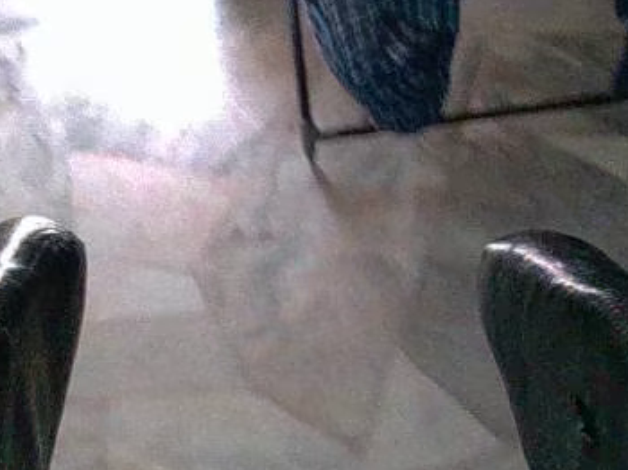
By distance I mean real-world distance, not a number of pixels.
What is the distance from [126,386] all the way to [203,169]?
0.340 metres

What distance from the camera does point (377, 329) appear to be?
2.680 feet

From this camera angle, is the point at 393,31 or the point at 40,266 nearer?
the point at 40,266

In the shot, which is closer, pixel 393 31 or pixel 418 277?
pixel 393 31

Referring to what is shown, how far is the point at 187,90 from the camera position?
112.3 centimetres

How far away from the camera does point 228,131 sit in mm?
1047

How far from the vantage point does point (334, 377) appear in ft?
2.553

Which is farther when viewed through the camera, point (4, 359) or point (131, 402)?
point (131, 402)

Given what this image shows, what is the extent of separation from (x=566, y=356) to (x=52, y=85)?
119.9 centimetres

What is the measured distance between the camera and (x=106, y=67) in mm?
1182

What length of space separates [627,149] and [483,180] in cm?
19.4

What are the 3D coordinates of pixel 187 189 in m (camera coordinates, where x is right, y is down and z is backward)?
(-0.174, -0.062, -0.969)

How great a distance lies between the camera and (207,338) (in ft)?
2.669

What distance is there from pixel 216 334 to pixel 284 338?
78 mm

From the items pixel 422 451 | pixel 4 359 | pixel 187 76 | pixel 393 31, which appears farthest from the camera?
pixel 187 76

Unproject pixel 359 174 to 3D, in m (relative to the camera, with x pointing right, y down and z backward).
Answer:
(0.057, -0.080, -0.971)

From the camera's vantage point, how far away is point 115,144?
3.421 feet

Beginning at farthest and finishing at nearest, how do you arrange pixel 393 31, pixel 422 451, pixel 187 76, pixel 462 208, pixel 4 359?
1. pixel 187 76
2. pixel 462 208
3. pixel 422 451
4. pixel 393 31
5. pixel 4 359

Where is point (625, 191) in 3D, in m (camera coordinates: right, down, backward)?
(0.380, -0.055, -0.929)

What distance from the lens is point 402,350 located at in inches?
31.41

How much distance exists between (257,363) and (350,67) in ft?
1.390

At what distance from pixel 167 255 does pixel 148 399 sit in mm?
197

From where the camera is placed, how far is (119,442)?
28.83 inches
